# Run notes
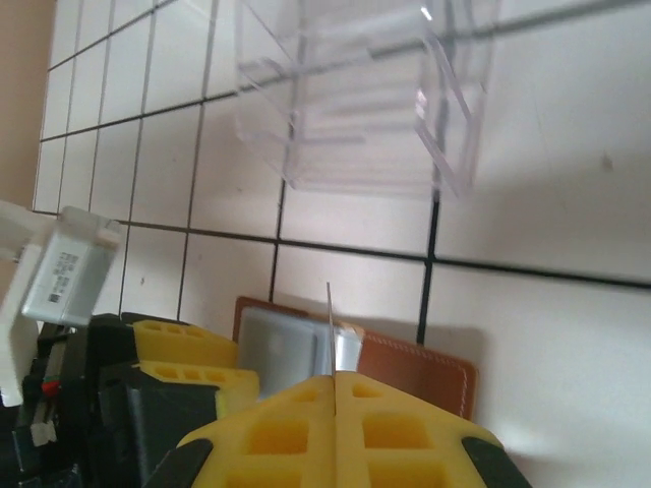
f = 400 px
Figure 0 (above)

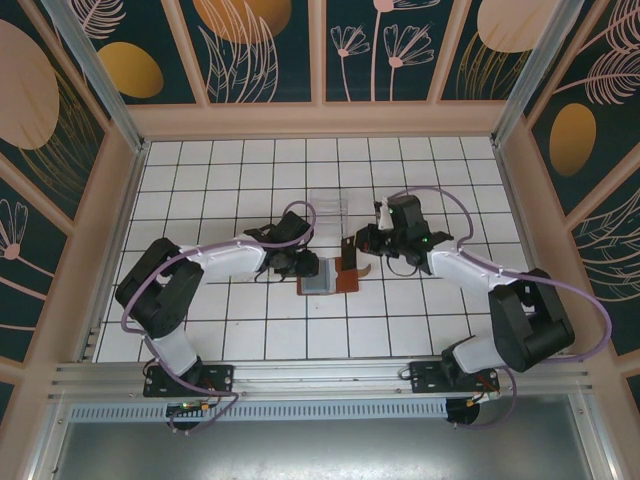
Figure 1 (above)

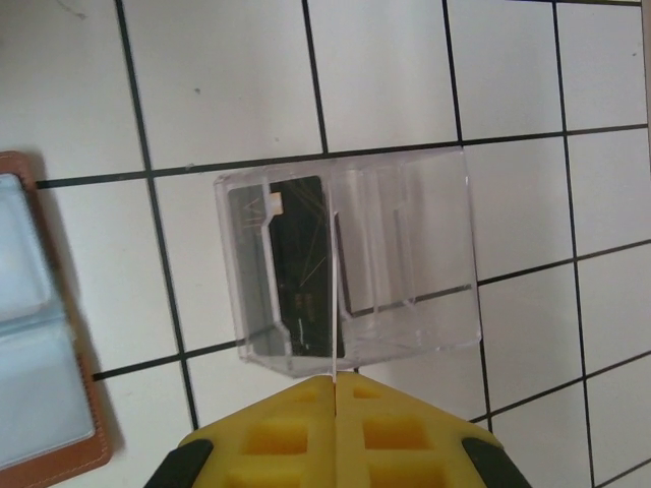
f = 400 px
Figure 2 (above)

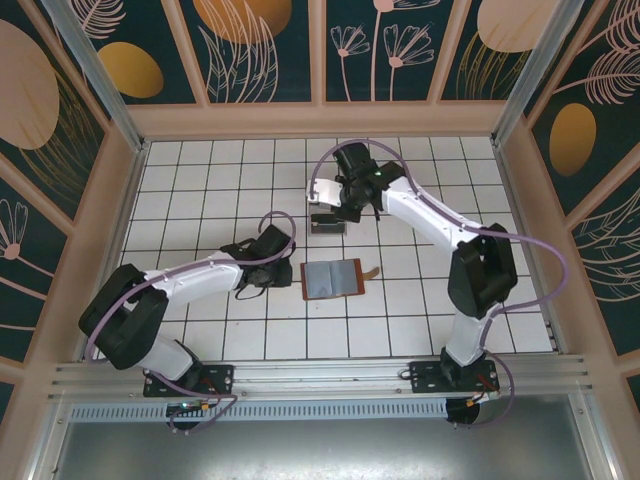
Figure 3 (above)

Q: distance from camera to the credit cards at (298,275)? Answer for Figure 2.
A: about 20.5 cm
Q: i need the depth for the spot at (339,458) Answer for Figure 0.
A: about 5.8 cm
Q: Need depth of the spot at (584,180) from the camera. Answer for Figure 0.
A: about 14.5 cm
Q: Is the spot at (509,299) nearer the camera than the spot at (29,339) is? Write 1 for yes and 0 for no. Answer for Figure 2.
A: 0
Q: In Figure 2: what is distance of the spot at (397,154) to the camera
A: about 25.9 cm
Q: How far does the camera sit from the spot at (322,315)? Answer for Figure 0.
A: about 21.7 cm
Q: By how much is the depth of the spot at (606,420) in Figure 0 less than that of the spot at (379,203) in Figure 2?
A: 12.0 cm
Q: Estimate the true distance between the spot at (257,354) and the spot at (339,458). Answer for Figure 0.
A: about 18.4 cm
